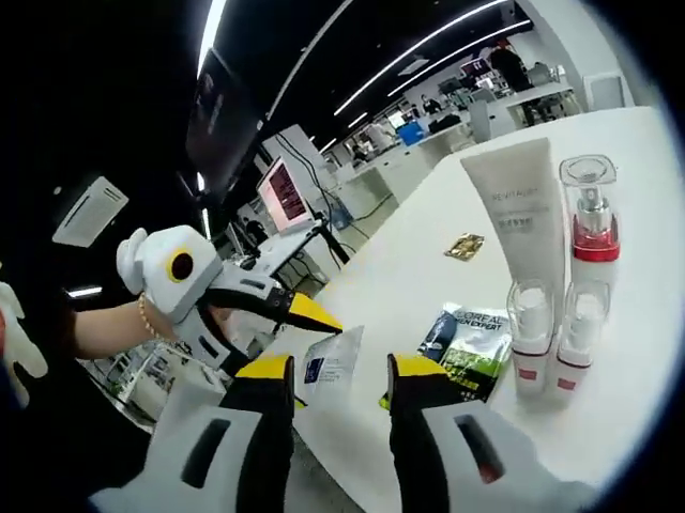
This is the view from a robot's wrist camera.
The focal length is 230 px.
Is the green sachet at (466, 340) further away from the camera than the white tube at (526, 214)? yep
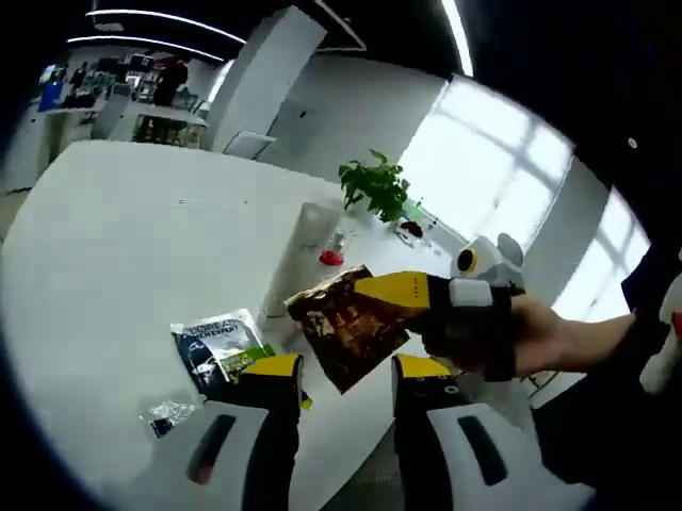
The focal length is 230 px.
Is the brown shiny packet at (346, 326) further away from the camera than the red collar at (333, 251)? nope
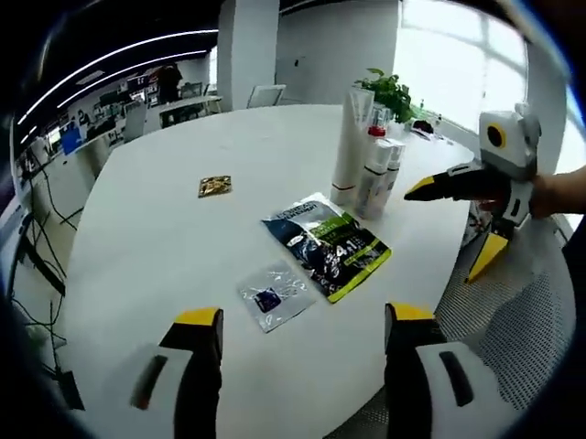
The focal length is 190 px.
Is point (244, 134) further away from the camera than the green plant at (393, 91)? nope
